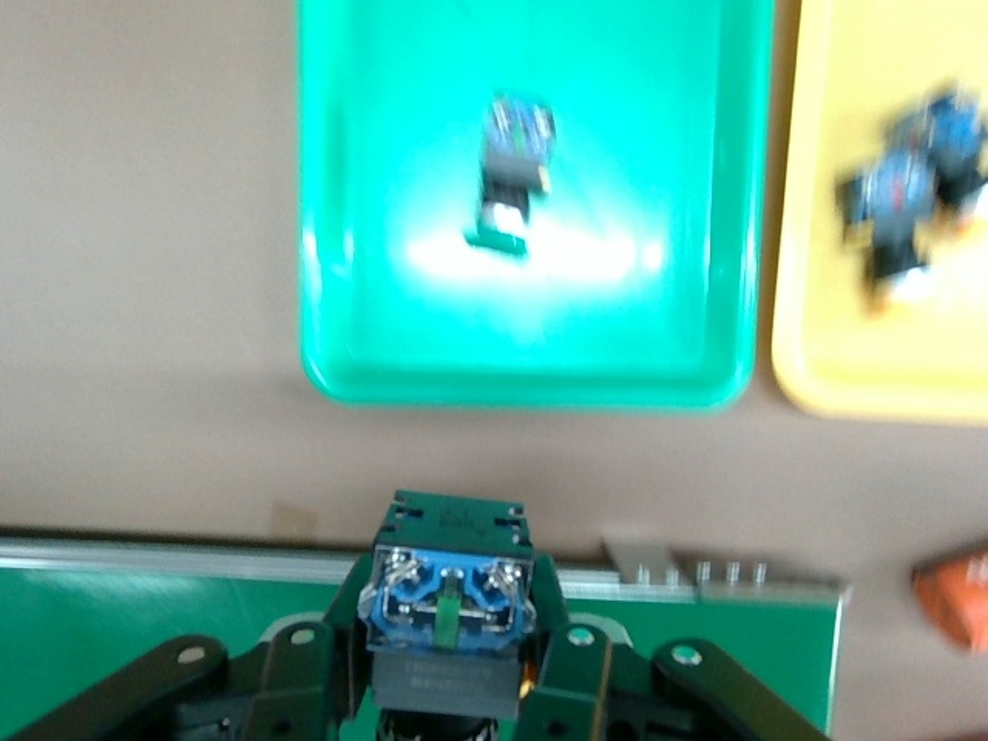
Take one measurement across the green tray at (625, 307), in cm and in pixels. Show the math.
Physical size ≈ 25.0 cm
Edge pixels: (301, 204), (760, 204)
Apparent size = 760 − 301 = 459 px
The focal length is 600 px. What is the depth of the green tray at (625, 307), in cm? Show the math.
Depth = focal length × physical size ÷ apparent size = 600 × 25.0 ÷ 459 = 32.7 cm
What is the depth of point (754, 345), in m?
0.330
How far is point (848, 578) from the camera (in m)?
0.364
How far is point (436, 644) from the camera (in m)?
0.119
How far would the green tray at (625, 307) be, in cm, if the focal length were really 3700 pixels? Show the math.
Depth = focal length × physical size ÷ apparent size = 3700 × 25.0 ÷ 459 = 201.5 cm
